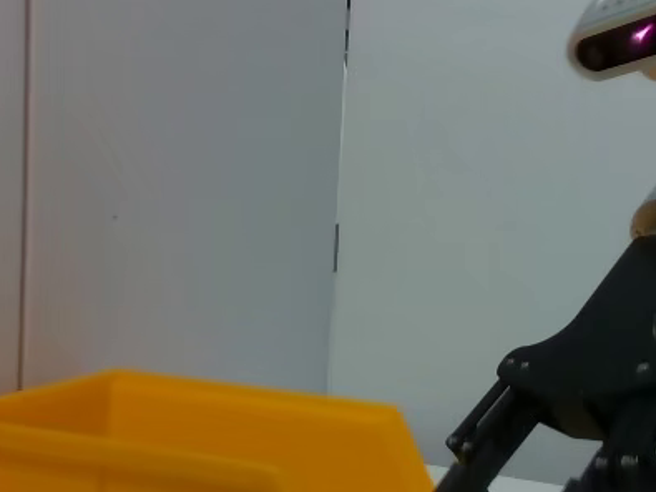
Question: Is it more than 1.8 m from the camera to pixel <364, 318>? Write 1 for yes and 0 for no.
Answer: 0

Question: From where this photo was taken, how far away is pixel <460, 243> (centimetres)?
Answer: 91 cm

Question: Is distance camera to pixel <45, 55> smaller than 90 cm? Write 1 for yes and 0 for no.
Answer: 1

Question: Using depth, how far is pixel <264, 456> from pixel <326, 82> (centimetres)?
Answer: 44 cm

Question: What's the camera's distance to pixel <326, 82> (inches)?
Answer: 36 in

